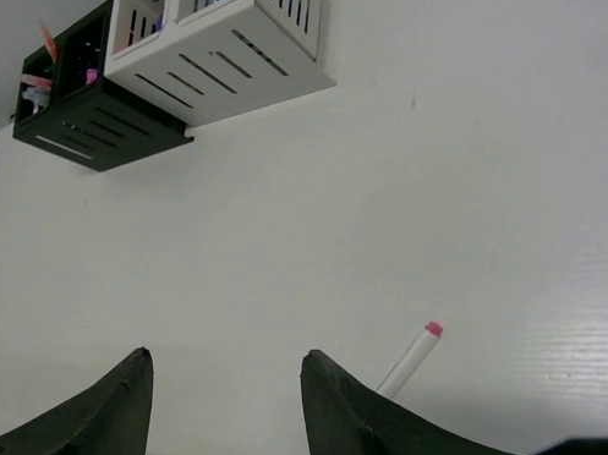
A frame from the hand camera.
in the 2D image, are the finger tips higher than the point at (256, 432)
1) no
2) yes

2) yes

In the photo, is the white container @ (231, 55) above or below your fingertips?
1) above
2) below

1) above

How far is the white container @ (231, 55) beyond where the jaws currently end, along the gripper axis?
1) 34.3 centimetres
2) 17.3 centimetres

1) 34.3 centimetres

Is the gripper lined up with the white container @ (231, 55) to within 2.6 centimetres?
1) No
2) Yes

1) No

